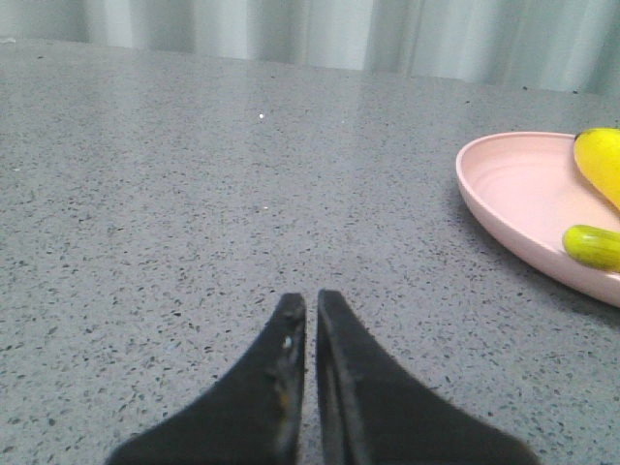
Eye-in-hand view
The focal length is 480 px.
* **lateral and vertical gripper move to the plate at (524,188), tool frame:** right: 150 millimetres, down: 28 millimetres
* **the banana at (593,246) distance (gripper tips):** 150 millimetres
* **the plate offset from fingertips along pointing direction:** 216 millimetres
